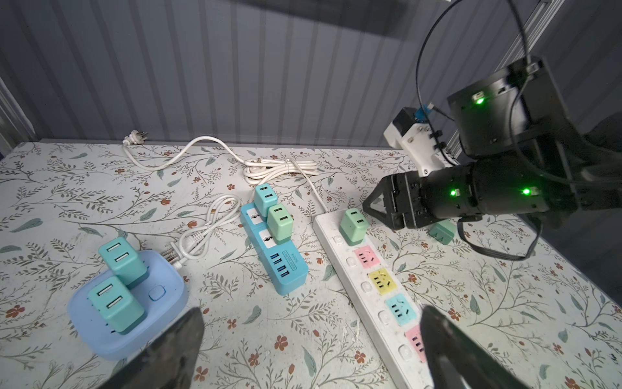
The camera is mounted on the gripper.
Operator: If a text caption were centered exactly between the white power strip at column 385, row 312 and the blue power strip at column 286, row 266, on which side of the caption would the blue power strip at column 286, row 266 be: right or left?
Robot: Left
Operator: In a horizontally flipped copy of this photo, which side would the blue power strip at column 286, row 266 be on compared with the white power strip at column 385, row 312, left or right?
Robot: Right
